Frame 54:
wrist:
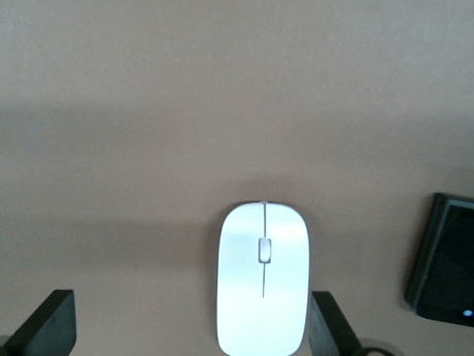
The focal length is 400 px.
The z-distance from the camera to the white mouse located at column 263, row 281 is 9.8 in.
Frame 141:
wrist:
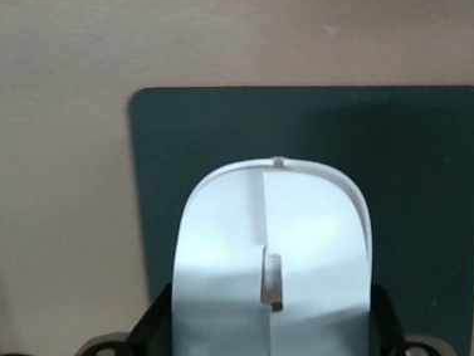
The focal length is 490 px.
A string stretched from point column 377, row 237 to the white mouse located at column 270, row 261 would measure 4.4 in.
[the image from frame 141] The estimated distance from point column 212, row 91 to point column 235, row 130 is 0.8 in.
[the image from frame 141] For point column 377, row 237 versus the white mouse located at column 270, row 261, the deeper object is point column 377, row 237.
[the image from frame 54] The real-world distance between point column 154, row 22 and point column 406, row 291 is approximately 9.5 in.
